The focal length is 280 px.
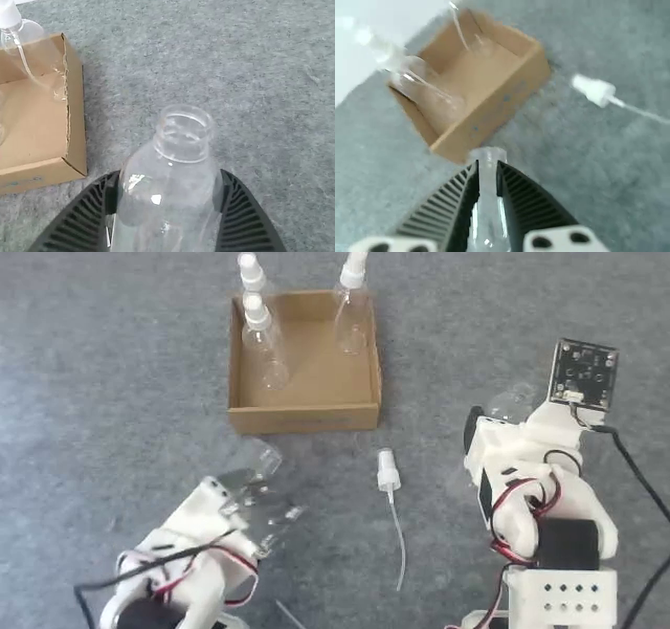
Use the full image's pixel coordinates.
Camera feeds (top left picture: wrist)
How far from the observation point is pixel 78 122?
0.296 metres

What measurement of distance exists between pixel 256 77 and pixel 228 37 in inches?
2.88

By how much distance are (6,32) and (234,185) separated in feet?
0.773

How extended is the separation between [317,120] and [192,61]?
15.8 cm

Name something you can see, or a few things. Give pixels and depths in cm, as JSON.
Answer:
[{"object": "box wall", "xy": [28, 170], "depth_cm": 24.5}, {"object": "capped bottle", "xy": [28, 42], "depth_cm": 26.4}]

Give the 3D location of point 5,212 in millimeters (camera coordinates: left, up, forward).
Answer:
(166, -88, 283)

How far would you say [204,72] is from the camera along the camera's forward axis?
33.8cm

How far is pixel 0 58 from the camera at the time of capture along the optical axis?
0.328m

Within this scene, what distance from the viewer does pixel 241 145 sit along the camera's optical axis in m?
0.283

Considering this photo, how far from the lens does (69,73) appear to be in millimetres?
305

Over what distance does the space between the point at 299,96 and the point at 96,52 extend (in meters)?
0.263

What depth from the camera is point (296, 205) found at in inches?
9.70

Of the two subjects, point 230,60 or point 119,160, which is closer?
point 119,160

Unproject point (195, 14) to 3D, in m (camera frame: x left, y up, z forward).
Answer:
(-0.040, 0.155, 0.392)

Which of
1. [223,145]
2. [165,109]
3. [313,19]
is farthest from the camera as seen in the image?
[313,19]

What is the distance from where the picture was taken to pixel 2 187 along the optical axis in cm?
26.9

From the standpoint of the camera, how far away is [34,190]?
29.1cm

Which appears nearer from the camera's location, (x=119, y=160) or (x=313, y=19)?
(x=119, y=160)
